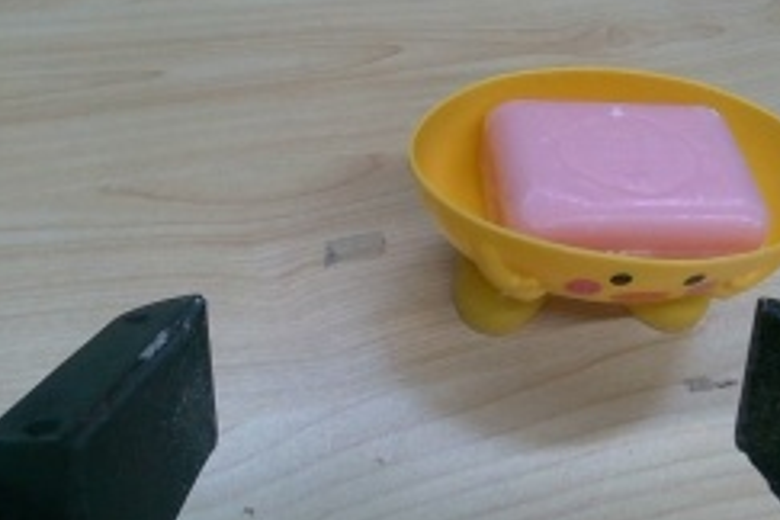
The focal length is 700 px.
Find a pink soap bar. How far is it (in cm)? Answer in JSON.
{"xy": [621, 174], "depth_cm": 19.5}
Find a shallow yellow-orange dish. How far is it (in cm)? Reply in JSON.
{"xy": [518, 271], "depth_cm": 18.9}
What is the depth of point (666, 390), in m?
0.22
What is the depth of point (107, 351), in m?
0.08
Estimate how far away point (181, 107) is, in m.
0.27
